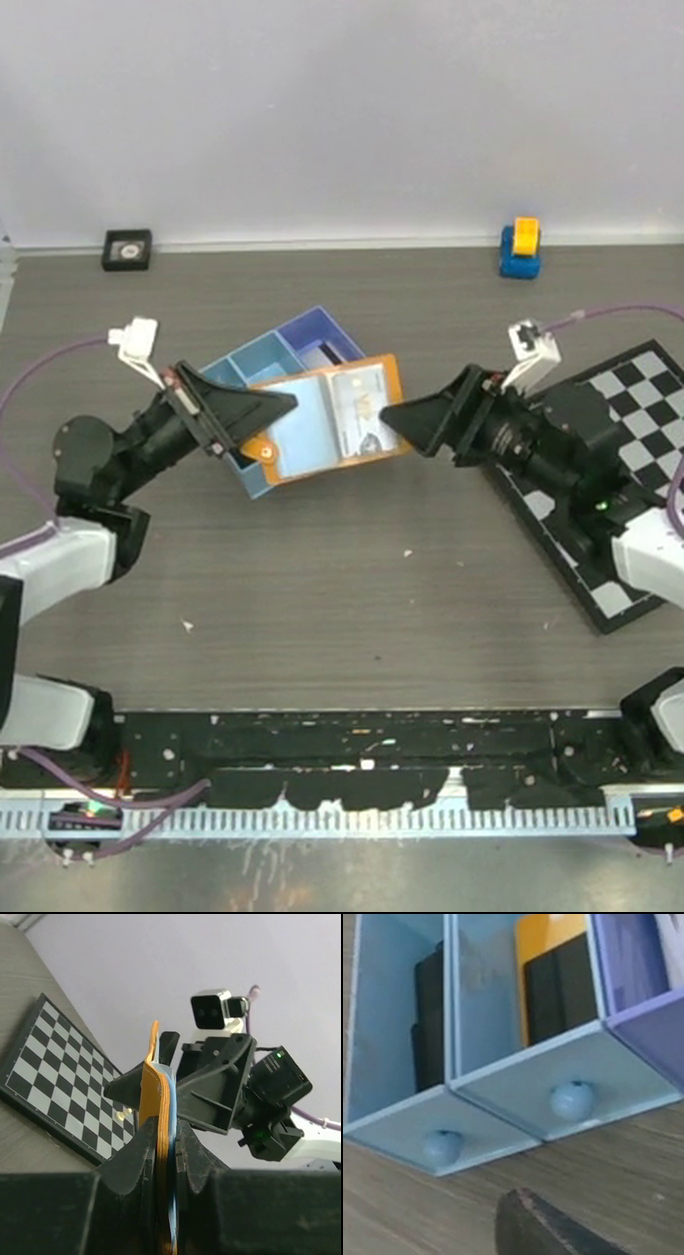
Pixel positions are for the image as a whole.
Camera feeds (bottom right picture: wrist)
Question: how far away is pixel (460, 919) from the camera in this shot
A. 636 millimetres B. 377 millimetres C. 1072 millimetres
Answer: B.

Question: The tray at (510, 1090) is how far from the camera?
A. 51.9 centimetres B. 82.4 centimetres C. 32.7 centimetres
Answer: C.

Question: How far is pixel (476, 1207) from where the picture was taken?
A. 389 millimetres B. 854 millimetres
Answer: A.

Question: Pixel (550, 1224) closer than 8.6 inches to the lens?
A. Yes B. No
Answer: A.

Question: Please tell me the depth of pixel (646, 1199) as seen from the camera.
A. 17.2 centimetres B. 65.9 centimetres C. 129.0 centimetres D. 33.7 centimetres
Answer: D.

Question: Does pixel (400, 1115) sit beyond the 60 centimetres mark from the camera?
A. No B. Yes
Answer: A.

